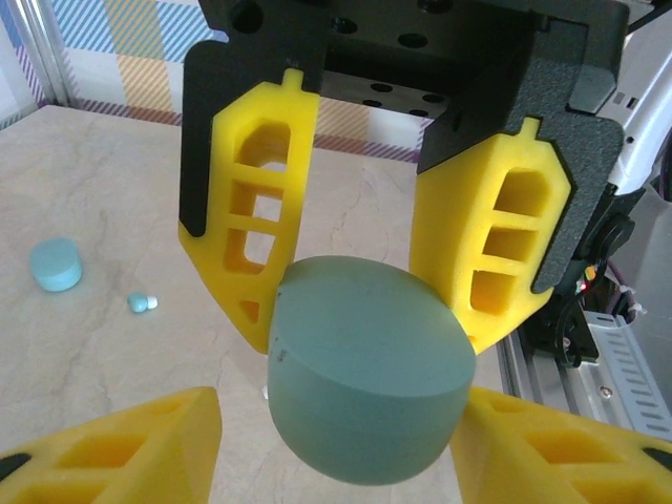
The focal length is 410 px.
nearer item, pixel (273, 360) vs pixel (463, 69) - pixel (273, 360)
pixel (392, 288) range from camera - 9.5 centimetres
pixel (210, 394) distance to camera - 8.9 centimetres
